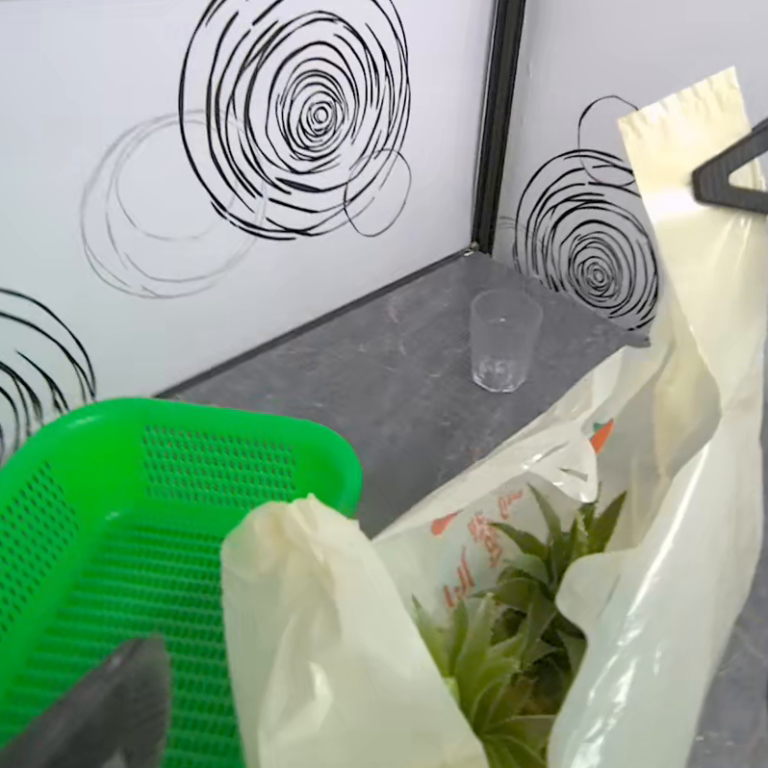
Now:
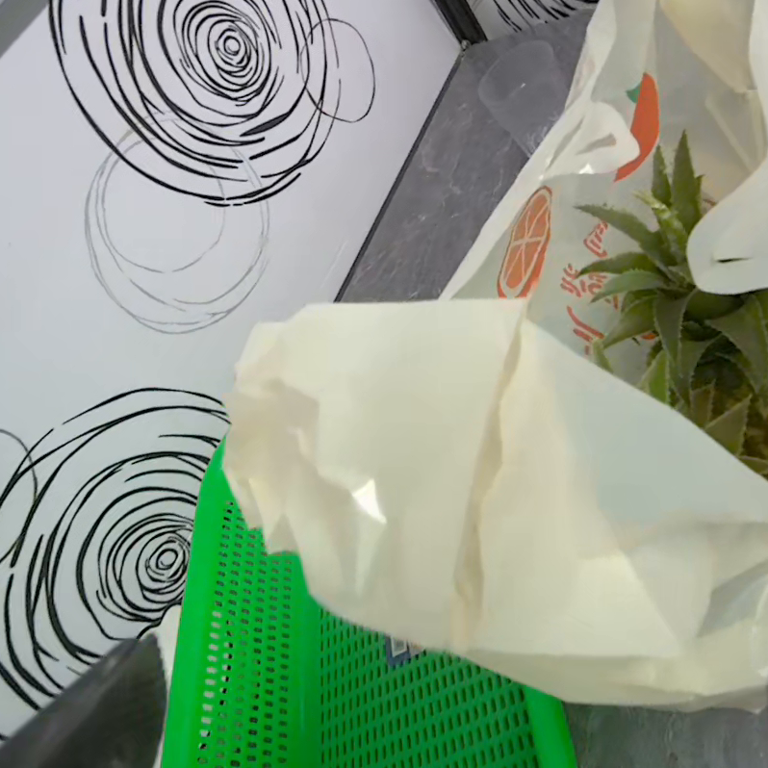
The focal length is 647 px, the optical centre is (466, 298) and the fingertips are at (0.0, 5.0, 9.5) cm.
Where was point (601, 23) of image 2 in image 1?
[608, 374]
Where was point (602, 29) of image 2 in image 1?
[607, 379]
